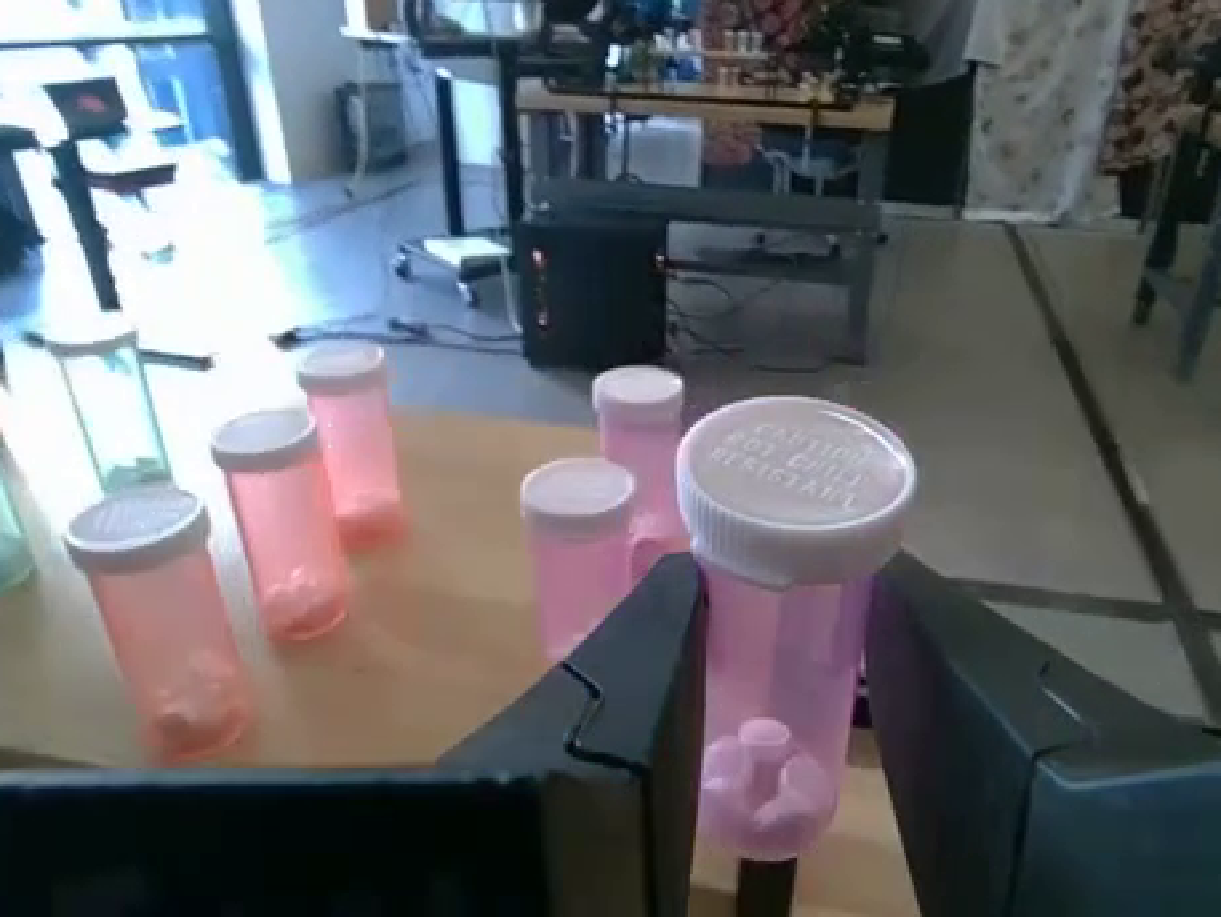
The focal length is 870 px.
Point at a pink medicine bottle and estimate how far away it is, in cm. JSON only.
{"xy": [137, 534], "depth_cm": 18.0}
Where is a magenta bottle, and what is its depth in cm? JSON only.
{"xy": [633, 393], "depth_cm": 24.4}
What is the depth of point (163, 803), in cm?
3.4
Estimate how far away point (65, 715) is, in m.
0.21
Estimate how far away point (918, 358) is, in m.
3.21
